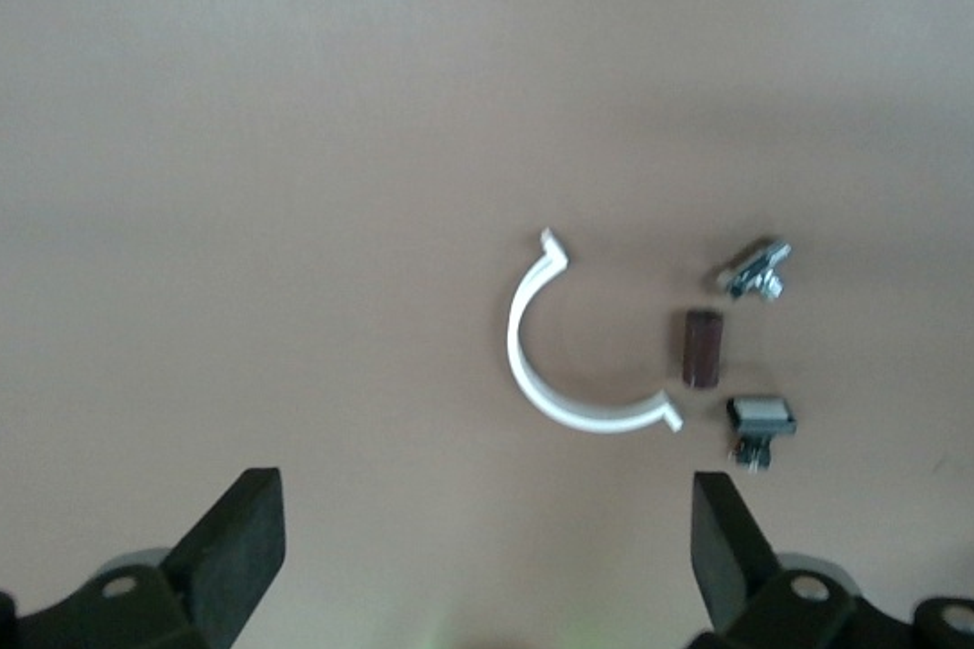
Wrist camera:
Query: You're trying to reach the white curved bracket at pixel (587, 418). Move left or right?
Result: Right.
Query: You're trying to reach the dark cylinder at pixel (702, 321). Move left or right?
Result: Right.
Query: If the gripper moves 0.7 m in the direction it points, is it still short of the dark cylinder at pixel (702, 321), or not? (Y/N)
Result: N
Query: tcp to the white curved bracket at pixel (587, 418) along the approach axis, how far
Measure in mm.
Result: 411 mm or so.
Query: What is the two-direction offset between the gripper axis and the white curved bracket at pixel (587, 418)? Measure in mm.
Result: Move the gripper 57 mm right and 118 mm down.
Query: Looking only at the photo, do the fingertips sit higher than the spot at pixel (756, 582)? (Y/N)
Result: Y.
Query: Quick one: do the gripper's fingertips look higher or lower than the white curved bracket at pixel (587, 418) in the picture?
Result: The gripper's fingertips are lower in the picture.
